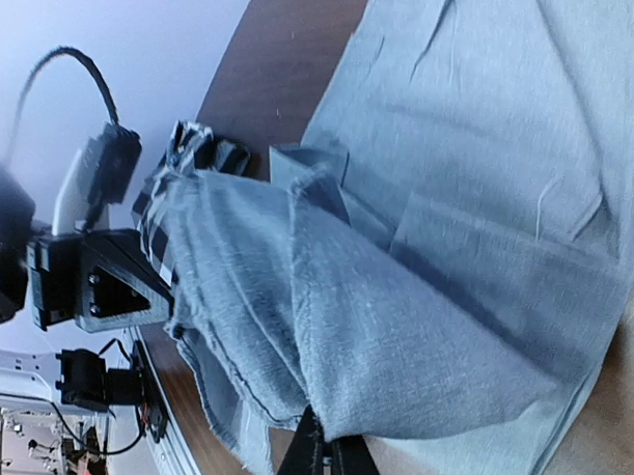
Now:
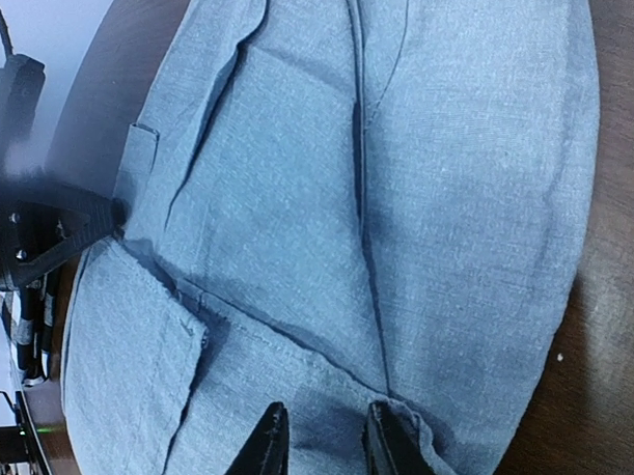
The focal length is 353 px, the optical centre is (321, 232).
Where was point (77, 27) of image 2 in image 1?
[222, 12]
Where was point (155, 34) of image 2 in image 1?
out of view
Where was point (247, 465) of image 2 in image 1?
on the gripper
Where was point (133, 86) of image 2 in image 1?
[323, 31]
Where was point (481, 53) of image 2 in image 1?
out of view
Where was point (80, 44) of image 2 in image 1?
[227, 25]
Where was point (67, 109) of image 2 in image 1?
[223, 74]
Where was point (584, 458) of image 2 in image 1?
on the gripper
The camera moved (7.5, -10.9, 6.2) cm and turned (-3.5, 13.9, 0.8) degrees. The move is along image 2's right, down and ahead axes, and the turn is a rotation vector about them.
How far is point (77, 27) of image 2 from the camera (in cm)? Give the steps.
Match in image 1: (222, 12)
Lens distortion: too large to triangulate
Depth ~ 39.5 cm
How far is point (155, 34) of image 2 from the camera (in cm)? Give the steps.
Match in image 1: out of view, so can't triangulate
Depth ~ 24.1 cm
